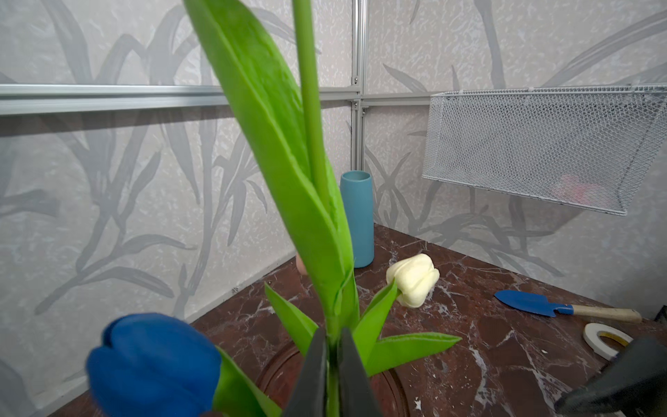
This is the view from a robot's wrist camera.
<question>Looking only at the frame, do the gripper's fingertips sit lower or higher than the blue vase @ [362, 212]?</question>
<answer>In the frame, the gripper's fingertips appear lower than the blue vase @ [362, 212].</answer>
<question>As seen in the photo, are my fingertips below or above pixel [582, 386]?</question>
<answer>In the photo, the fingertips are above pixel [582, 386].</answer>
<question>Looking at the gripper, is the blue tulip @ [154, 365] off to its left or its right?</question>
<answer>Left, I think.</answer>
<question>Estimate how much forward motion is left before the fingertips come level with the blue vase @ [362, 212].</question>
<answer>Still 0.409 m.</answer>
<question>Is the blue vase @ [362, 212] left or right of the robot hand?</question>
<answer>That's right.</answer>
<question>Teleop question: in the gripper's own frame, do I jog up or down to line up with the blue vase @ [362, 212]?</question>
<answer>The gripper should go down.</answer>
